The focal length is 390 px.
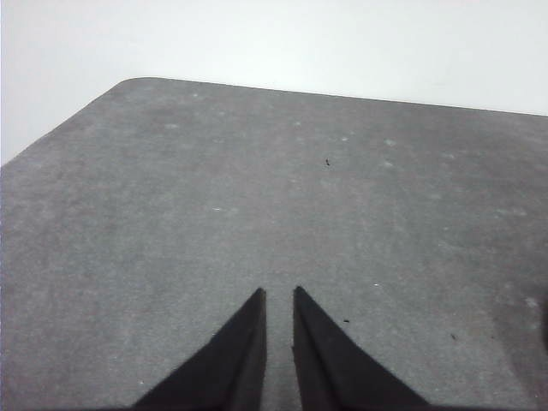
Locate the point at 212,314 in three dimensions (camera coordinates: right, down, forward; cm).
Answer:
(-4.6, 7.4, 26.5)

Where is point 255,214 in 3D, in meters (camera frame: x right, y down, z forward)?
(-0.024, 0.008, 0.370)

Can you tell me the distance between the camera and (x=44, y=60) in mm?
679

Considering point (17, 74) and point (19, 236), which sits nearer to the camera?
point (19, 236)

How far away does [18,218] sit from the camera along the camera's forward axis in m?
0.334

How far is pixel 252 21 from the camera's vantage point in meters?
0.641

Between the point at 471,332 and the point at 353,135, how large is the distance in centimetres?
34.3

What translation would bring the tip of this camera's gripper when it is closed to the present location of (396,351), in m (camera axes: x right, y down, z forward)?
(0.074, 0.065, 0.130)

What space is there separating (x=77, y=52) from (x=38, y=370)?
612 millimetres

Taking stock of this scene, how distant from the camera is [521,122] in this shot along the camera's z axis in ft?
2.193

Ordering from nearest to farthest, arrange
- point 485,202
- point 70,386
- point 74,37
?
point 70,386, point 485,202, point 74,37

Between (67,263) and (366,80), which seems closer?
(67,263)

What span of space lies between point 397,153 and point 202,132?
10.32 inches

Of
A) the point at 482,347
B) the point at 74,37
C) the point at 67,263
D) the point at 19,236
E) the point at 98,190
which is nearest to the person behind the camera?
the point at 482,347

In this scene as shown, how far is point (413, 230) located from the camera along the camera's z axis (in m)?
0.370

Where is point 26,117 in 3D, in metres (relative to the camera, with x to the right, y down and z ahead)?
(-0.478, -0.167, 0.736)

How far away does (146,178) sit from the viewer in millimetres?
407

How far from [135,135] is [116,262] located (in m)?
0.241

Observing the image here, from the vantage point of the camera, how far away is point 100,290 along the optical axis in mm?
275

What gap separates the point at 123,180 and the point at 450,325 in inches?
12.85

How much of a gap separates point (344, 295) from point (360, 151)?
10.72 inches

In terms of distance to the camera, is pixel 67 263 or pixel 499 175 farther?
pixel 499 175

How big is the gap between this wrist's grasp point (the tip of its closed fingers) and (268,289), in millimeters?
169

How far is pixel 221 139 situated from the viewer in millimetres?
508

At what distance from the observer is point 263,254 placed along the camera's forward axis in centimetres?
32.1

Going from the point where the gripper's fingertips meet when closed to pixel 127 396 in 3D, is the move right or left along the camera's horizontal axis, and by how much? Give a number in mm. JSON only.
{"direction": "left", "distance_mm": 85}

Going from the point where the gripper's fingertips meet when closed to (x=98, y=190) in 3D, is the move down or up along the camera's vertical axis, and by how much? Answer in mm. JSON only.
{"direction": "up", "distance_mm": 45}
